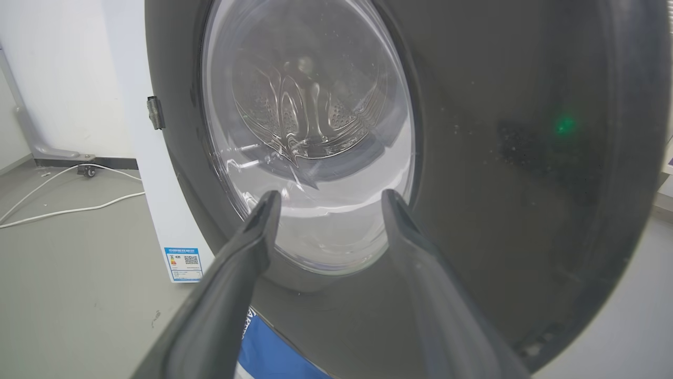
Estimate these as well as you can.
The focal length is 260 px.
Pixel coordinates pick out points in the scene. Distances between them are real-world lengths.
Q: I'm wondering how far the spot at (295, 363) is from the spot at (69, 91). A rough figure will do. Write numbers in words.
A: forty-six inches
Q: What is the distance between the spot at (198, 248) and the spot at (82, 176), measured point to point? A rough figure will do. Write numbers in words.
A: thirty-three inches
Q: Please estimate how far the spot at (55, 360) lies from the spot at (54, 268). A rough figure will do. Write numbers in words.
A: eleven inches
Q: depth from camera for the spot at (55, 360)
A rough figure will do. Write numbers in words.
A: eighteen inches
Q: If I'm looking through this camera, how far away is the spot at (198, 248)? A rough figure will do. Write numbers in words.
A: twenty-two inches
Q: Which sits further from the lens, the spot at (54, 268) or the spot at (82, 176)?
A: the spot at (82, 176)
